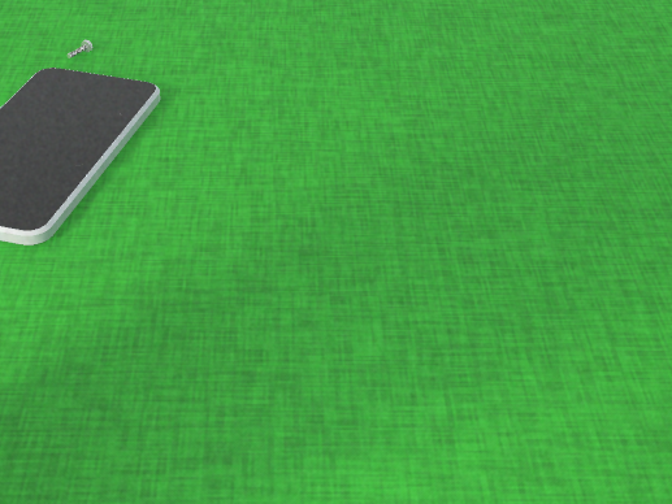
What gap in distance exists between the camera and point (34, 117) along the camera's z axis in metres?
0.602

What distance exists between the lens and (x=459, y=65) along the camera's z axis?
684 millimetres

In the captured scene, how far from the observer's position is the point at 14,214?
1.739 feet

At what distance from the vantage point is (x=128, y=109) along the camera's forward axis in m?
0.612

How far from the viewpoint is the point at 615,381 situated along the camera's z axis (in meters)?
0.466

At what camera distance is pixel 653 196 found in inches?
22.69

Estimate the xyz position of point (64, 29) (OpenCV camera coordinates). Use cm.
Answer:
(-16.6, -13.6, 70.6)

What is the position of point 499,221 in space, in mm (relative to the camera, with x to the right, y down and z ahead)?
(78, -14, 554)

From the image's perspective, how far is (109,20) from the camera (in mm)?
719

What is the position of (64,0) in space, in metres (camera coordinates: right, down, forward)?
(-0.173, -0.161, 0.740)

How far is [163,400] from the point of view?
17.60 inches

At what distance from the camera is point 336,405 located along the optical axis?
17.64 inches

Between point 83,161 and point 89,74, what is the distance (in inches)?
3.62
